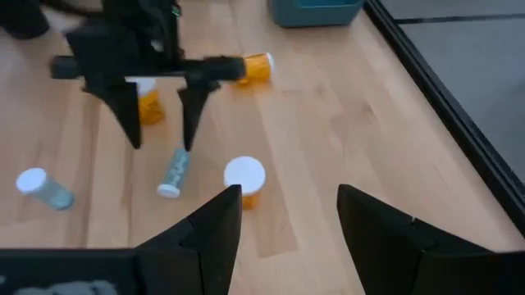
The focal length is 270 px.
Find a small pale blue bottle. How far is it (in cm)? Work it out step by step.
Location: (37, 185)
Endpoints: (19, 175), (73, 200)
Apparent size = sqrt((73 - 19)**2 + (200 - 175)**2) = 60 px
True size ~ 6.2 cm
Depth = focal length * true size / apparent size = 270 * 6.2 / 60 = 27.9 cm
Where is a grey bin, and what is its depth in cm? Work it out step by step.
Location: (296, 13)
Endpoints: (271, 13), (357, 13)
Apparent size = 357 - 271 = 86 px
True size ~ 17.4 cm
Depth = focal length * true size / apparent size = 270 * 17.4 / 86 = 54.6 cm
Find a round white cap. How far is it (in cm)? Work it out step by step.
Location: (244, 173)
Endpoints: (226, 165), (264, 184)
Apparent size = sqrt((264 - 226)**2 + (184 - 165)**2) = 42 px
True size ~ 4.6 cm
Depth = focal length * true size / apparent size = 270 * 4.6 / 42 = 29.6 cm
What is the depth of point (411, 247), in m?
0.061
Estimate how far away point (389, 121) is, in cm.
42.9
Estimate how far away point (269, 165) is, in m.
0.368
